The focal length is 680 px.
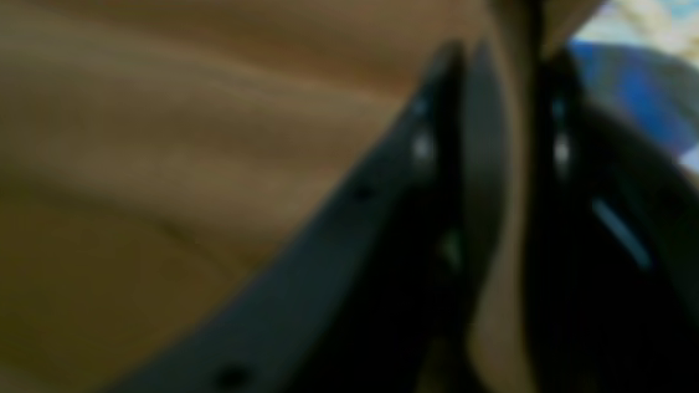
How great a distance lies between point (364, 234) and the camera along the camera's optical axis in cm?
7.9

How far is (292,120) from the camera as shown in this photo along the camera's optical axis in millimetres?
168

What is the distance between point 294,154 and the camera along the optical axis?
6.62 inches

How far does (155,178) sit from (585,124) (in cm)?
12.1

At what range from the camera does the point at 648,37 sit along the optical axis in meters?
0.15

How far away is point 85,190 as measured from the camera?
0.632 feet

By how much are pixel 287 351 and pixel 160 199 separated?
12.8cm

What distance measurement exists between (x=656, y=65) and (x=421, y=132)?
0.09 m

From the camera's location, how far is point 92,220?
0.20 metres

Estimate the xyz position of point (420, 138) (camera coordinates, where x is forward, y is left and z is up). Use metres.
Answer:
(0.091, -0.010, 0.008)

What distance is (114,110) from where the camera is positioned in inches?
7.21

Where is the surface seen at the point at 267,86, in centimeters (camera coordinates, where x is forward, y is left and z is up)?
(17.0, 1.8, 2.7)

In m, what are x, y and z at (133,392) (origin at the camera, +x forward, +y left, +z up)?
(0.063, 0.017, -0.016)

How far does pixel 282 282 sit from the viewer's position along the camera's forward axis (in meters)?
0.07

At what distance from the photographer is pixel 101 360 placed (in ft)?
0.63

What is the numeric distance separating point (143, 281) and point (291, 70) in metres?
0.07
